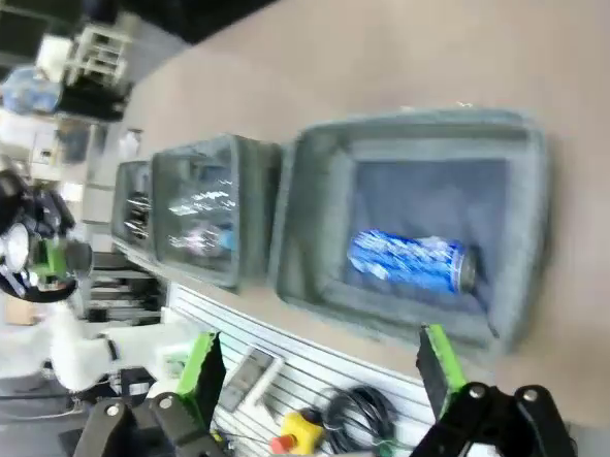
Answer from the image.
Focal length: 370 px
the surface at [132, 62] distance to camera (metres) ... 3.970
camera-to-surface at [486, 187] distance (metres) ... 0.353
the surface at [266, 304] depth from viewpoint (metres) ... 0.586
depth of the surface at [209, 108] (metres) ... 0.780
